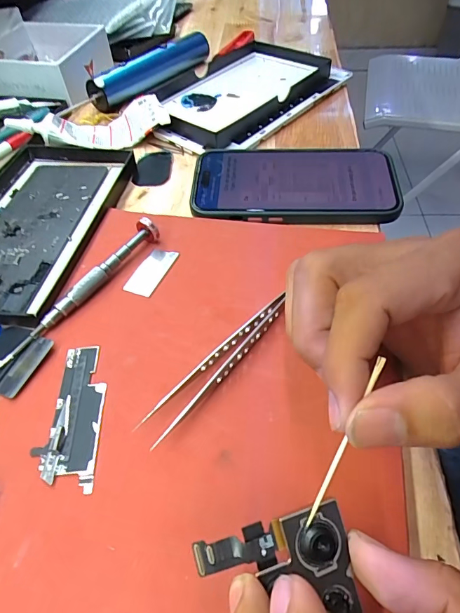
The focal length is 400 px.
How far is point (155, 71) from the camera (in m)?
0.402
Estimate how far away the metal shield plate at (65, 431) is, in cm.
19.6
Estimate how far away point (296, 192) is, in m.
0.291
